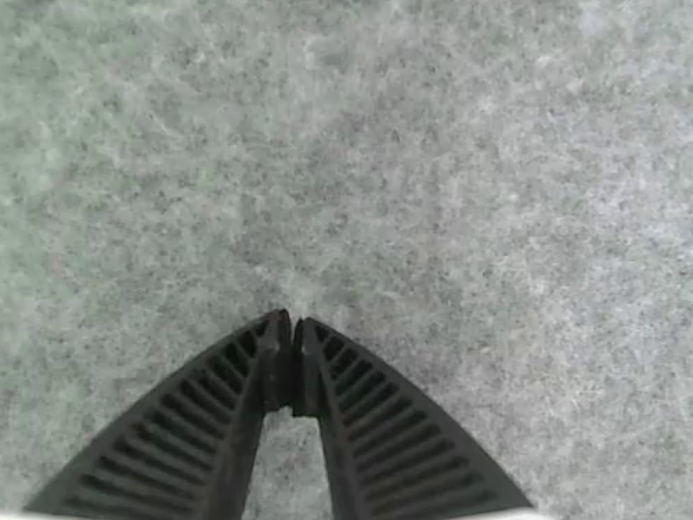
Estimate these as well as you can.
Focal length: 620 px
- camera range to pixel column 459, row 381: 139mm
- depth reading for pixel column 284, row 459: 132mm
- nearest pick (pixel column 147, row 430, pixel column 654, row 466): Pixel column 147, row 430
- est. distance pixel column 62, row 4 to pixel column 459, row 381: 116mm
